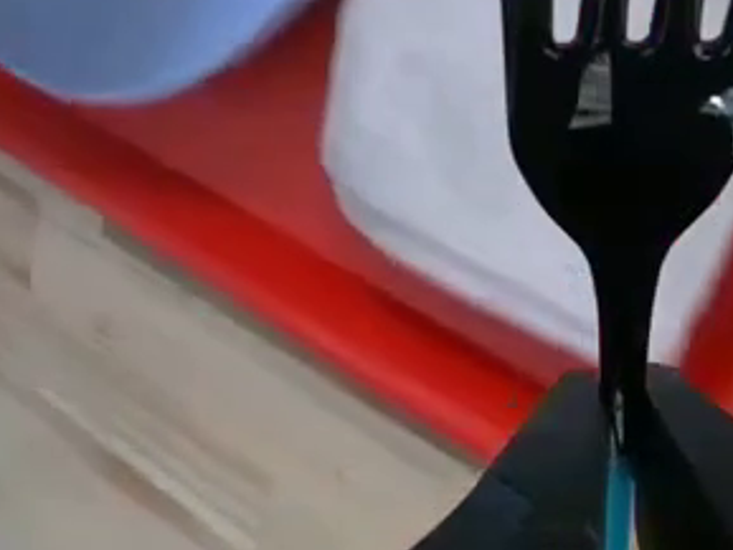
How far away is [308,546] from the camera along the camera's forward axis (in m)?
0.314

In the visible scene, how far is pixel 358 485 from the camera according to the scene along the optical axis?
0.294 meters

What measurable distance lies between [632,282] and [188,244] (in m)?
0.222

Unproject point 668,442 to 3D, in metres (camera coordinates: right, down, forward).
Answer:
(0.029, 0.016, 0.076)

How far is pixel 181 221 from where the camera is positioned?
0.993ft

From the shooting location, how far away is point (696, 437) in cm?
7.7

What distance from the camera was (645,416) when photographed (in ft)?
0.278

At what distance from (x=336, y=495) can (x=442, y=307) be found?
0.088 meters

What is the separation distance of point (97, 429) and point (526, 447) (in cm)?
33.2

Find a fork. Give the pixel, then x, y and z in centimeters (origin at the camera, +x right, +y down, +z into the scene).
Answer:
(637, 143), at (3.0, -1.5, 8.8)

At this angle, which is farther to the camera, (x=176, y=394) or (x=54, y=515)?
(x=54, y=515)

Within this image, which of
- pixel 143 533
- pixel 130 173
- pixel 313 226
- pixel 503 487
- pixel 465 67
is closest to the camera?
pixel 503 487

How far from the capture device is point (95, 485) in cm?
38.9

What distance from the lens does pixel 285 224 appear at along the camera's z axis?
290 mm

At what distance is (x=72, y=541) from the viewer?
40.8 centimetres

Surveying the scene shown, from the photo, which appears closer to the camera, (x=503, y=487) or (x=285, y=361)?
(x=503, y=487)

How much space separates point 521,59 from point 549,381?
161 millimetres

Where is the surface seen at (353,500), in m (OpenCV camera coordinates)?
(-0.003, 0.079, 0.296)
